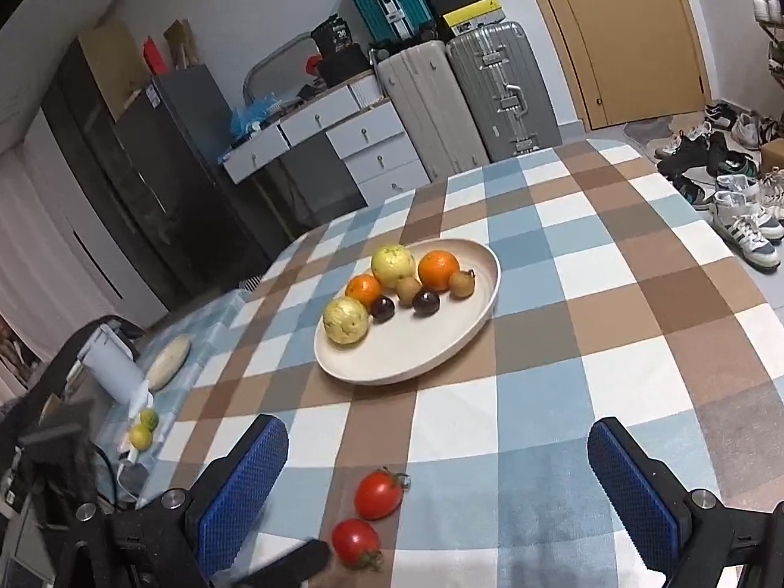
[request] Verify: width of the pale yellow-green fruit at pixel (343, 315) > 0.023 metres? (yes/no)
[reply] yes
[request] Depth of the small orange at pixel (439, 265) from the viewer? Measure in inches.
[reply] 14.8 inches
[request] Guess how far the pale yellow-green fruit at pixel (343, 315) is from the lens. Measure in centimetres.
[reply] 36.1 centimetres
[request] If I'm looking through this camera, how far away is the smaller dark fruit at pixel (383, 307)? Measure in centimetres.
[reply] 38.7 centimetres
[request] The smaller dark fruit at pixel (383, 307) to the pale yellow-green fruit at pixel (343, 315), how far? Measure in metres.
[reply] 0.046 metres
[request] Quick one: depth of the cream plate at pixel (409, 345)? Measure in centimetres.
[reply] 35.2 centimetres
